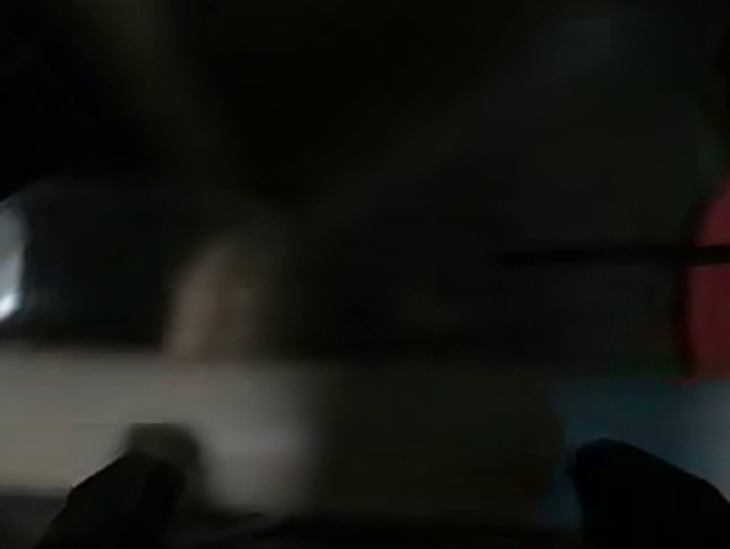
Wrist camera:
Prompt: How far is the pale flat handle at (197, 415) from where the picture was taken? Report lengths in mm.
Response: 120mm.

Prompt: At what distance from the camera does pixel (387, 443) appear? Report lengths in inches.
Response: 4.6in.

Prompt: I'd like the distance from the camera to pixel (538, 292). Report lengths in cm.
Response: 39.1cm.

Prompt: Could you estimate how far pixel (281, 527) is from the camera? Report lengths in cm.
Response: 11.6cm.

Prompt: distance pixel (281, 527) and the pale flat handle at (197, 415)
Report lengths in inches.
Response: 0.6in.

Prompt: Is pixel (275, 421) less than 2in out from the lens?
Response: Nope.

